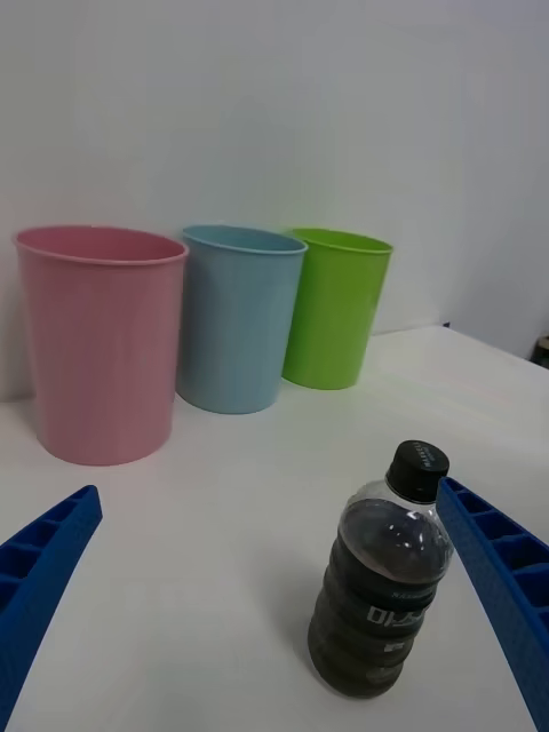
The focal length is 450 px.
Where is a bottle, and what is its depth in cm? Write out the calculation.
Location: (383, 582)
Opposite edges: (331, 553), (437, 584)
Span in the image = √((437 - 331)² + (584 - 553)²) = 110 px
Real span ≈ 6.4 cm
Distance from the camera = focal length · real span / span in the image = 450 · 6.4 / 110 = 26.2 cm
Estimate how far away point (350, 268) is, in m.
0.622
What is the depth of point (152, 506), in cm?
43.5
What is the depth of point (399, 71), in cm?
69.9
